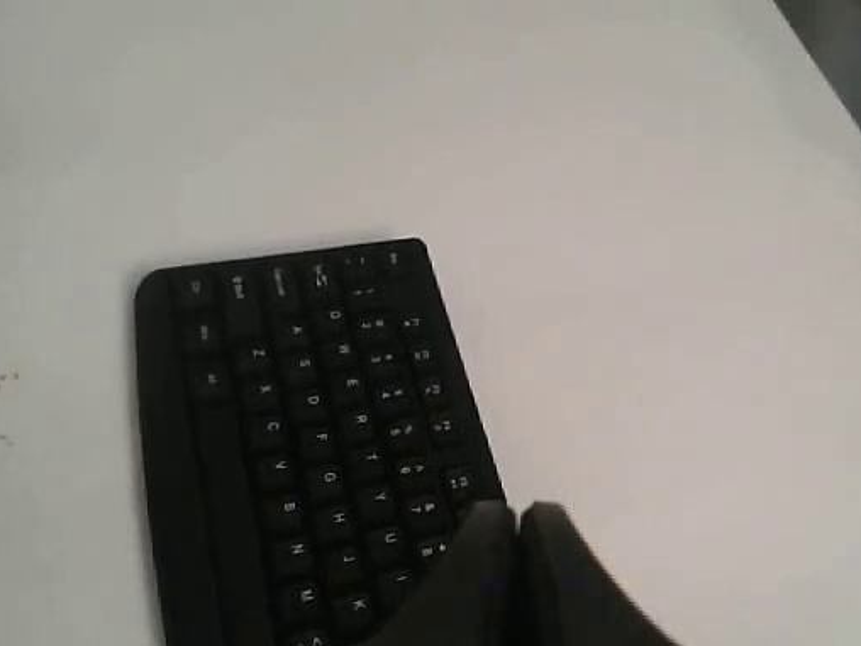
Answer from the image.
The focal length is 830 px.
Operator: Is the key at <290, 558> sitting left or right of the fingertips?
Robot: left
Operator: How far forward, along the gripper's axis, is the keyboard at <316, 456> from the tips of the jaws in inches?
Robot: 9.0
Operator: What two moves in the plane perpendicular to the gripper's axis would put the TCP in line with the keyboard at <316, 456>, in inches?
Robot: left by 3.2 / down by 3.5
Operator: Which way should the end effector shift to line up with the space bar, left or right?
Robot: left
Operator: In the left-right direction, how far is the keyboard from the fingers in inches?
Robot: left by 3.2
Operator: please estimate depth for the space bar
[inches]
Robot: 13.4
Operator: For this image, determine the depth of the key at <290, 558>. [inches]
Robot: 13.5
